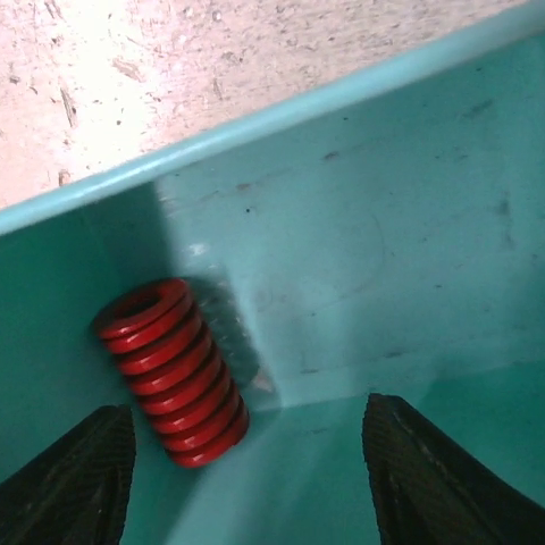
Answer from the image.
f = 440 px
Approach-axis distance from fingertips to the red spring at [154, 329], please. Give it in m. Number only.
0.034
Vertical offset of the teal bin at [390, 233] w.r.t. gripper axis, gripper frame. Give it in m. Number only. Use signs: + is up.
0.027
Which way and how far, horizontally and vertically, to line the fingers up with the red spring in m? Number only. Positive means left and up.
[0.025, 0.001]
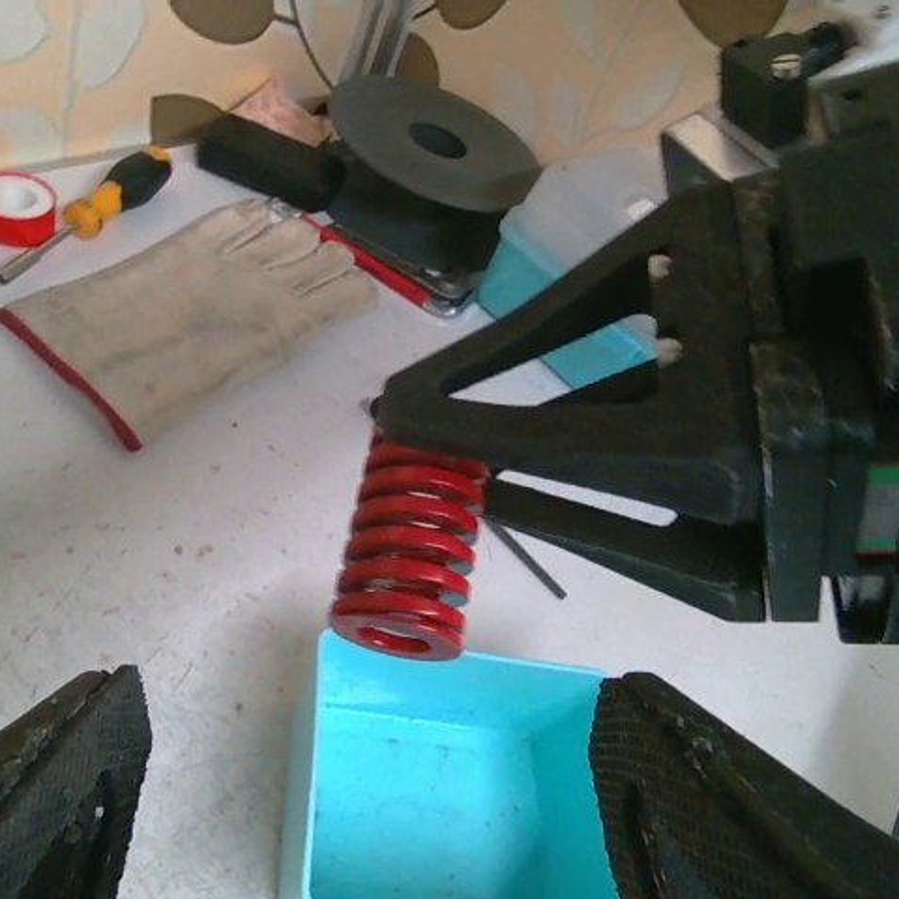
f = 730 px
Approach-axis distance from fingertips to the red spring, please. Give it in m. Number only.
0.056
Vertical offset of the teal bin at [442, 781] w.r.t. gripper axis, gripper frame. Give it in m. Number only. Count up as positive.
-0.227
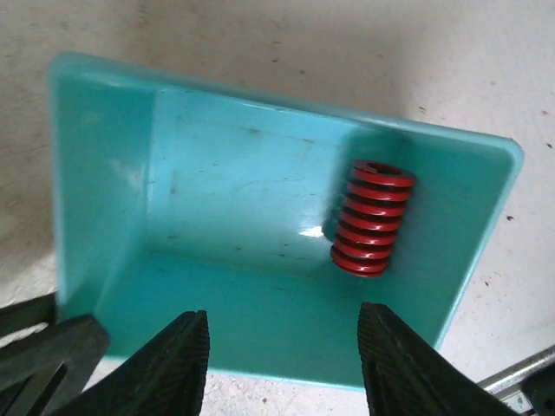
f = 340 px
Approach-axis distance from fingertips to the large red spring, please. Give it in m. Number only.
0.066
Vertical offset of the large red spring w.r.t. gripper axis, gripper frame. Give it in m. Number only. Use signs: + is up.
0.010
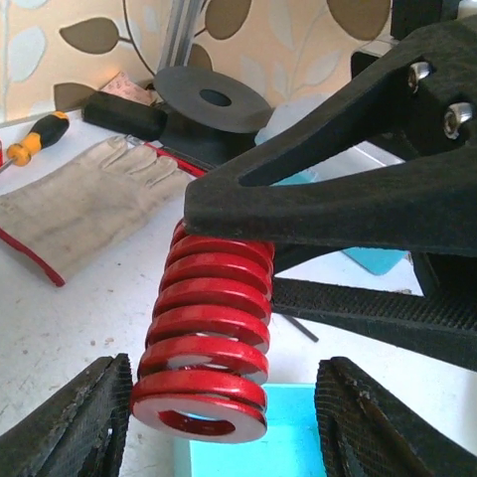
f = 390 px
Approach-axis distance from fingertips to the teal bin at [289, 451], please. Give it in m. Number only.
0.150
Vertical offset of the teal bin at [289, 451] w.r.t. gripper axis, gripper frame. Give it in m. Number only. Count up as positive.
-0.232
